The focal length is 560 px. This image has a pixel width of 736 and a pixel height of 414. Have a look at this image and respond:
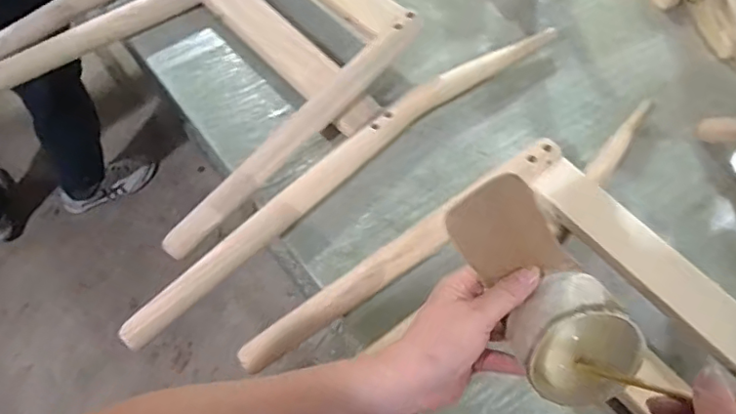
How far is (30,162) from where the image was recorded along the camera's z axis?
1.600 metres

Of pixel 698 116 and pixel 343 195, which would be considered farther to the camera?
pixel 698 116

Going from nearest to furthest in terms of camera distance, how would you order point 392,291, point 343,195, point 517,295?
point 517,295
point 392,291
point 343,195

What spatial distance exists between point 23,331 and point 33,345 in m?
0.046

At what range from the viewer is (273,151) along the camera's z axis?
25.57 inches

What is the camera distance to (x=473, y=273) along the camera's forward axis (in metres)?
0.397

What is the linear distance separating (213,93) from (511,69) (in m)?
0.412

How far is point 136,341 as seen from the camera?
555 millimetres

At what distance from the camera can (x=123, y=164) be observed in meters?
1.511

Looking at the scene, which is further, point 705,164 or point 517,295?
point 705,164

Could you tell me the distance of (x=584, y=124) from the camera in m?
0.749

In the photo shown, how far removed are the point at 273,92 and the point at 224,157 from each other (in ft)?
0.377

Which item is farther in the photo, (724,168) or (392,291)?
(724,168)

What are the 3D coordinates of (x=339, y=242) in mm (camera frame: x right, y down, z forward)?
(-34, 42, 653)

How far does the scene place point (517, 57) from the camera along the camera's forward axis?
789 millimetres

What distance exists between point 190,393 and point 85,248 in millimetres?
1324

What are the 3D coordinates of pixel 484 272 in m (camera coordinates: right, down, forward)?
(0.083, 0.047, 0.395)

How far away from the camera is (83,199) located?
4.843ft

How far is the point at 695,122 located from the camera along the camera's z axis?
2.531ft

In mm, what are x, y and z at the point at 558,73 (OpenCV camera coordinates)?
(270, -188, 786)

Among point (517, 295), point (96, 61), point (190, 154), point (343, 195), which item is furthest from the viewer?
point (96, 61)

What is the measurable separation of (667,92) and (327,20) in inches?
19.78

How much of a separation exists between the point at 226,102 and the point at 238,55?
81 millimetres
